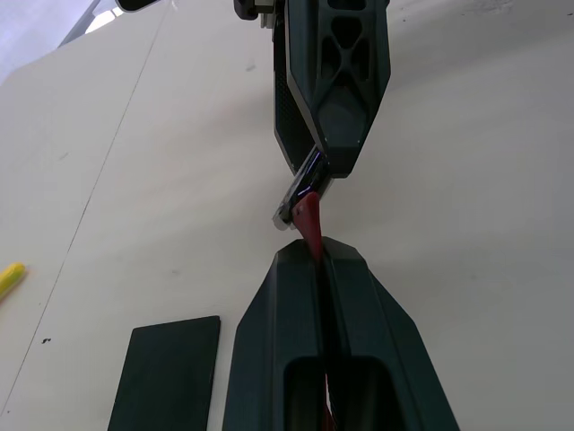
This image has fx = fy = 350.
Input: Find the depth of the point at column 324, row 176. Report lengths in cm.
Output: 10.0
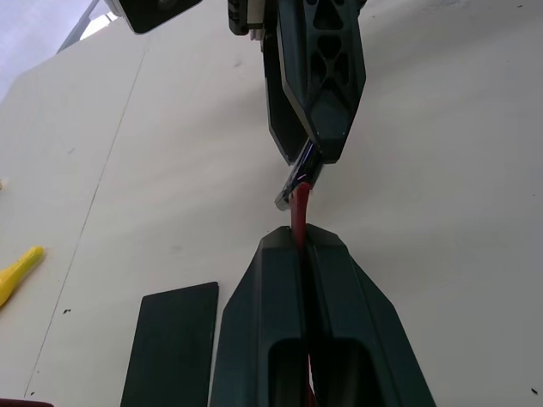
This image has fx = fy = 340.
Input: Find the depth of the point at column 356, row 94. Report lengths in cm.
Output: 10.1
